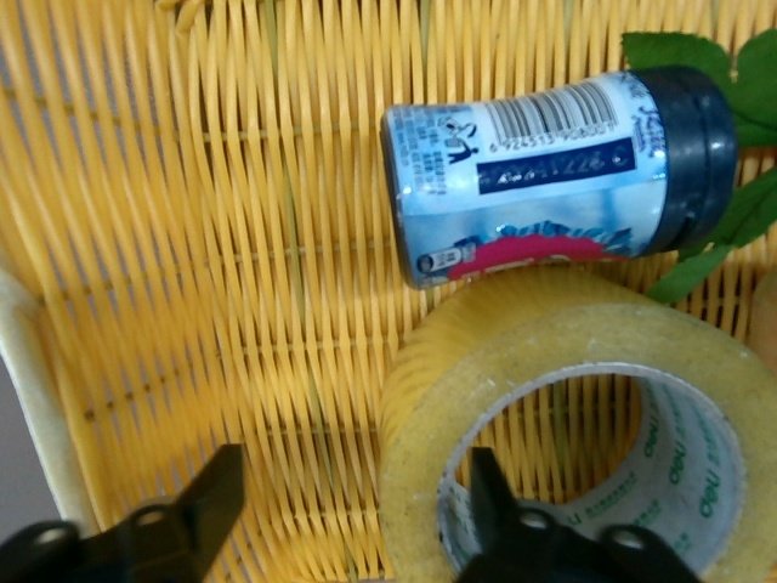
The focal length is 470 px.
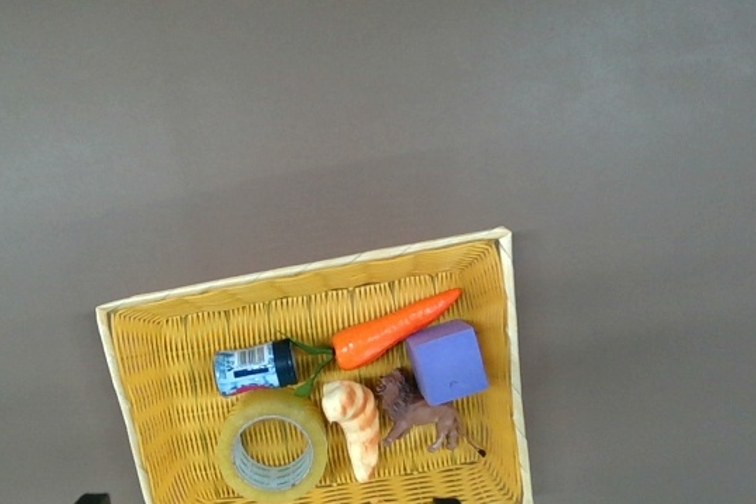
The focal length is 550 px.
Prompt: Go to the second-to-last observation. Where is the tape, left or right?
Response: right

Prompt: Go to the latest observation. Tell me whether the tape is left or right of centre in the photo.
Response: left

